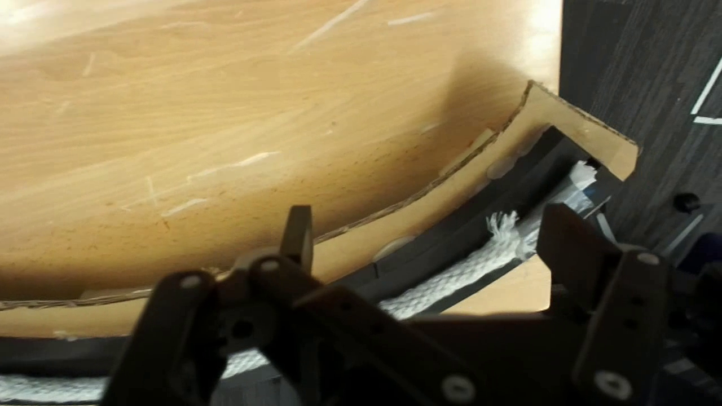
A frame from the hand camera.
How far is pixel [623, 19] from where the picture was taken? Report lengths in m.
1.201 m.
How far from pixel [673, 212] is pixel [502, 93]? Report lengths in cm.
166.3 cm.
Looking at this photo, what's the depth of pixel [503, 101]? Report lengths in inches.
13.0 in.
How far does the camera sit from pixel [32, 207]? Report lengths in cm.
35.3 cm.
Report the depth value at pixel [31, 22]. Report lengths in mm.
283 mm.
